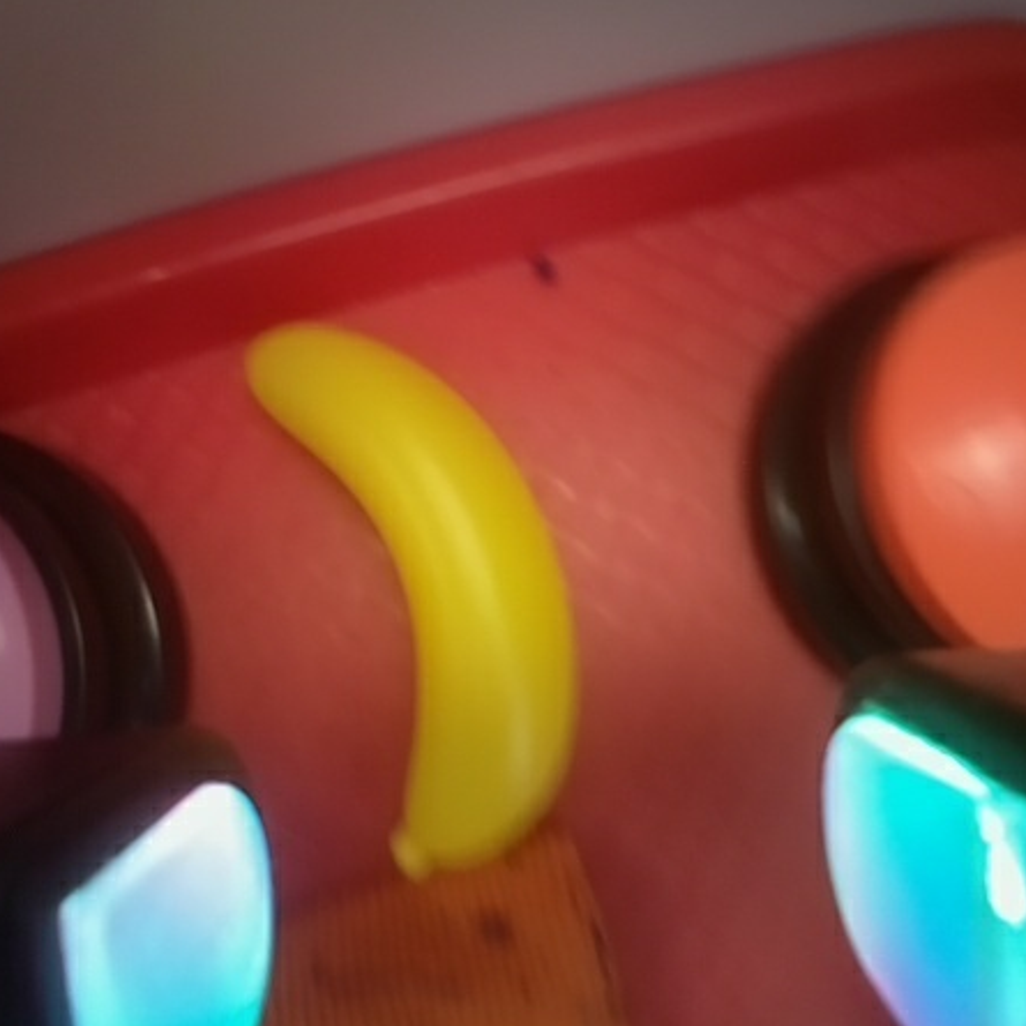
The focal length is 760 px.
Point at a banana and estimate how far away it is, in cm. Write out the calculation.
Position in the image: (453, 510)
Endpoints: (363, 336), (516, 839)
Size in pixels = sqrt((516 - 363)^2 + (839 - 336)^2) = 526 px
Physical size ≈ 8.4 cm
Distance from the camera = focal length * physical size / size in pixels = 760 * 8.4 / 526 = 12.1 cm
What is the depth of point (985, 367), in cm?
11.1
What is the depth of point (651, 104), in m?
0.137
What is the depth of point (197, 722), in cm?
12.7
